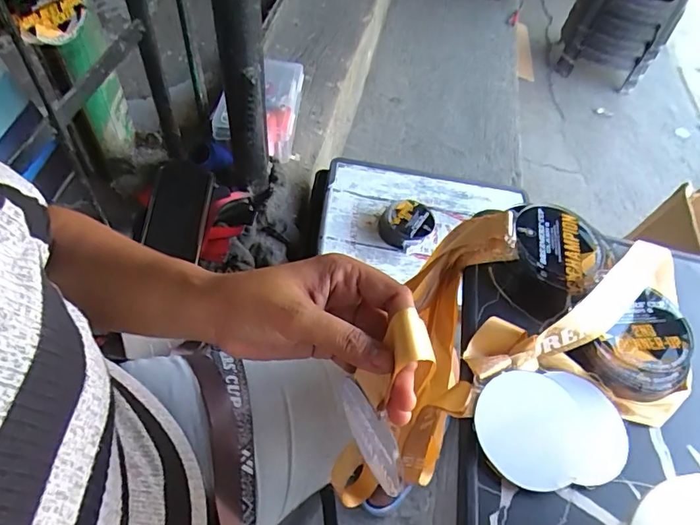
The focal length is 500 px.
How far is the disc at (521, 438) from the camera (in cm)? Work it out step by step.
Edges: (529, 371), (529, 491)
Actual size ≈ 7.7 cm
Size in the image = 491 − 371 = 120 px
Distance from the camera = focal length × actual size / size in the image = 500 × 7.7 / 120 = 32.1 cm
